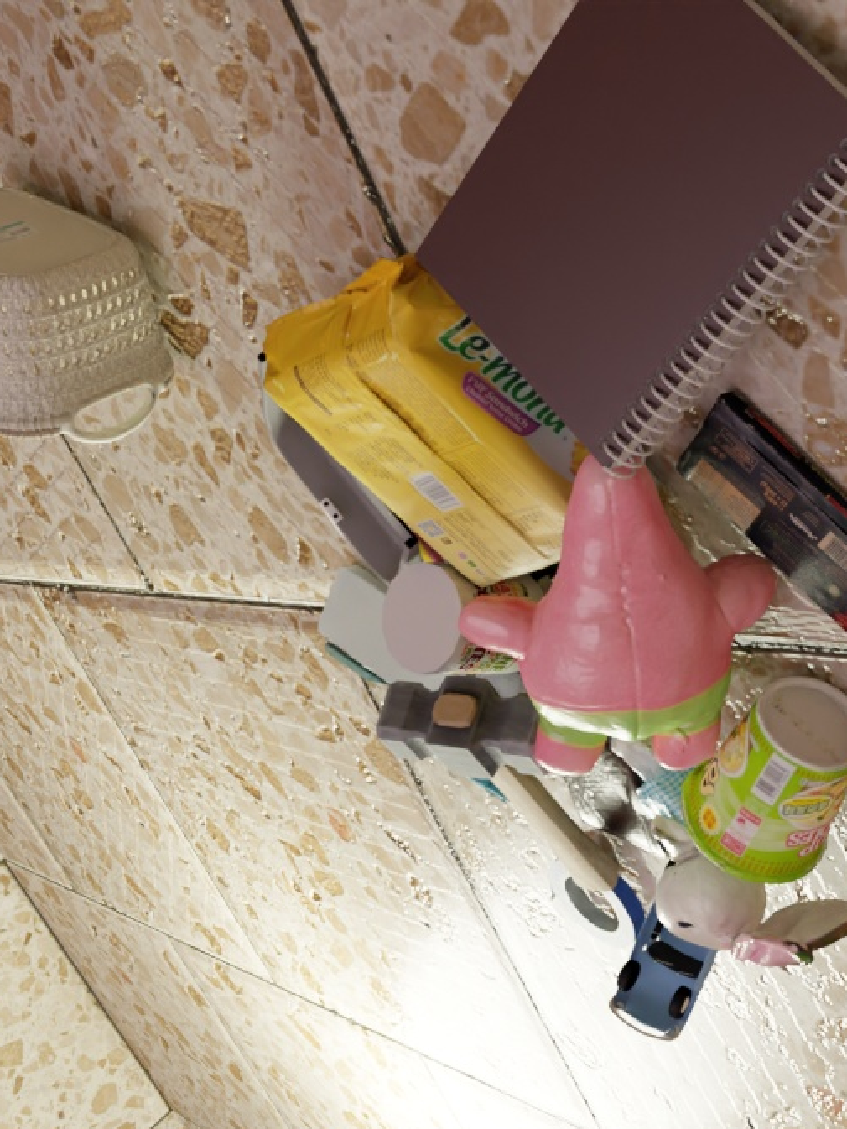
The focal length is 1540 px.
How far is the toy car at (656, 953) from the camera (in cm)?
111.7
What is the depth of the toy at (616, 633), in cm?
90.5
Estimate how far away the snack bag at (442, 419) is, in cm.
94.0
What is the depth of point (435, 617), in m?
1.028
